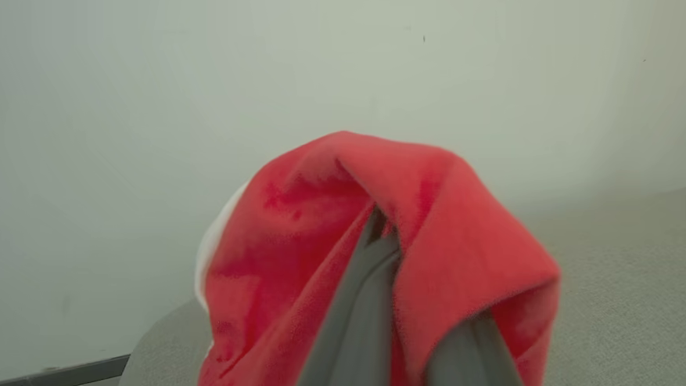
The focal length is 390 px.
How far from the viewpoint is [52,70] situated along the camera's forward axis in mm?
555

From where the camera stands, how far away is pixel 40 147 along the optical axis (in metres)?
0.595

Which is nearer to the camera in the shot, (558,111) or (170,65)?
(170,65)

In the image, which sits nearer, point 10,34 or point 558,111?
point 10,34

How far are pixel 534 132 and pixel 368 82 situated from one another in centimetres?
33.3

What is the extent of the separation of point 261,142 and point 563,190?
1.998 feet

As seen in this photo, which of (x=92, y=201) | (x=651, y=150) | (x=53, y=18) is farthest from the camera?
(x=651, y=150)

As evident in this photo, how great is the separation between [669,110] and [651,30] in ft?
0.615

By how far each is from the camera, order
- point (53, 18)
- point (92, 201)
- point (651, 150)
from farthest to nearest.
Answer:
point (651, 150), point (92, 201), point (53, 18)

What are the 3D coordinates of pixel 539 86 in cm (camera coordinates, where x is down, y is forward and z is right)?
(-19.1, 65.6, 34.8)

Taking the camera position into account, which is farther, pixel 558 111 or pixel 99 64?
pixel 558 111

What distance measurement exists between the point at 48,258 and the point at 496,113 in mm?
785

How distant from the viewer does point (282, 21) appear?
1.865ft

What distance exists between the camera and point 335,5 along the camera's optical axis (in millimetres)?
567

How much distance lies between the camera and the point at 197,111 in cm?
60.8

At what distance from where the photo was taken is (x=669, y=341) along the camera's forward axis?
357 mm

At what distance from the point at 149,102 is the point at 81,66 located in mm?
87

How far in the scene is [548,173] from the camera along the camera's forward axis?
2.431 feet

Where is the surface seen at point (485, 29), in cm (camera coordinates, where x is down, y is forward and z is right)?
(-26.3, 60.4, 22.8)

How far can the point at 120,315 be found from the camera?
73.8 centimetres

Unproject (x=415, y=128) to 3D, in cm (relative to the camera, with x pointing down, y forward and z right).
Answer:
(-11.3, 66.4, 12.6)

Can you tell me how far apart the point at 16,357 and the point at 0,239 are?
0.248m

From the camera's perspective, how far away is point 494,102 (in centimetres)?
66.1
